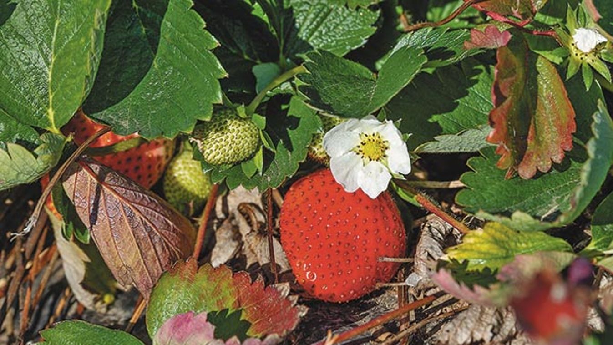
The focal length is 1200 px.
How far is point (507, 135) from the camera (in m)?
0.307
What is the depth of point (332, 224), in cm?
33.7
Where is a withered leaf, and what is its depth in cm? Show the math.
Location: (528, 112)
Edges: (519, 36), (535, 172)
Apparent size = sqrt((535 - 519)^2 + (172 - 36)^2) = 137 px
Real size: about 3.6 cm
Depth = focal length * real size / apparent size = 1200 * 3.6 / 137 = 31.5 cm
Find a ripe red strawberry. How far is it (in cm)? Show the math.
Location: (120, 162)
Edges: (63, 131), (169, 160)
Apparent size = sqrt((169 - 63)^2 + (160 - 131)^2) = 110 px
Real size: about 3.3 cm
Depth = focal length * real size / apparent size = 1200 * 3.3 / 110 = 36.0 cm
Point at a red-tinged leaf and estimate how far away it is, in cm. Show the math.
Location: (222, 297)
Edges: (154, 290), (303, 311)
Apparent size = sqrt((303 - 154)^2 + (311 - 290)^2) = 150 px
Real size: about 4.0 cm
Depth = focal length * real size / apparent size = 1200 * 4.0 / 150 = 32.0 cm
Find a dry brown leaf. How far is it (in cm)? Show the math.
Location: (129, 224)
Edges: (71, 166), (169, 266)
Apparent size = sqrt((169 - 71)^2 + (266 - 166)^2) = 140 px
Real size: about 4.0 cm
Depth = focal length * real size / apparent size = 1200 * 4.0 / 140 = 34.3 cm
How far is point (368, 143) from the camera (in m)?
0.333
